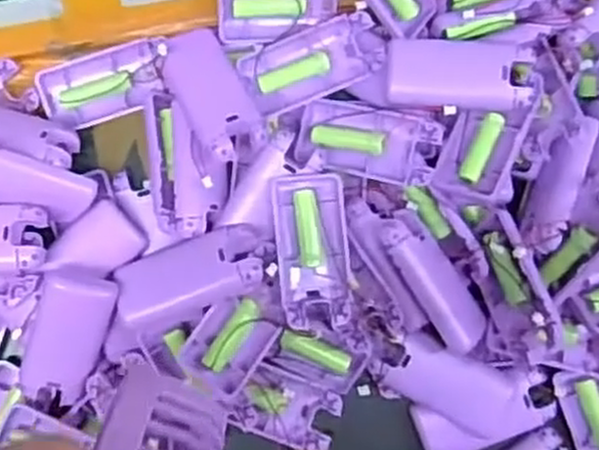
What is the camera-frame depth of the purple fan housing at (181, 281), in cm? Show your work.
Edges: (117, 309), (261, 249)
True span across the line of sight ≈ 10.0 cm
Span in pixels = √((261 - 117)² + (309 - 249)²) = 156 px
Focal length ≈ 780 px
Distance from the camera = focal length · true span / span in pixels = 780 · 10.0 / 156 = 50.0 cm
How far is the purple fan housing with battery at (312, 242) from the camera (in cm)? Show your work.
Edges: (305, 175), (319, 327)
True span across the line of sight ≈ 9.9 cm
Span in pixels = √((319 - 305)² + (327 - 175)²) = 153 px
Distance from the camera = focal length · true span / span in pixels = 780 · 9.9 / 153 = 50.5 cm
